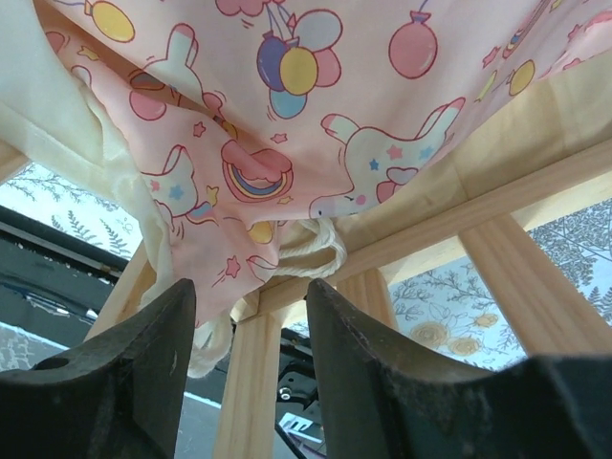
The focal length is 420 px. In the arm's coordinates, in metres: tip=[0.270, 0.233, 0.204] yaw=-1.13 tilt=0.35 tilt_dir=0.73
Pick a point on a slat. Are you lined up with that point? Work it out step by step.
Slat: pixel (559, 325)
Going straight down, the gripper lands at: (260, 227)
Offset right in the picture ≈ 0.112 m
Offset up in the picture ≈ -0.013 m
Picture right, in the arm's axes = (cos(yaw), sin(yaw)) = (cos(-1.13), sin(-1.13)) = (0.427, -0.904)
Picture up, in the arm's axes = (-sin(yaw), cos(yaw)) = (0.904, 0.427)
Move = offset right × picture right + offset up × picture up = 0.112 × (0.427, -0.904) + (-0.013) × (0.904, 0.427) = (0.036, -0.107) m
Goal = tip + move = (0.270, 0.233) + (0.036, -0.107) = (0.306, 0.126) m
Length of the move = √(0.036² + (-0.107)²) = 0.113 m
Lined up (within 0.02 m)? 0.113 ≥ 0.02, so no
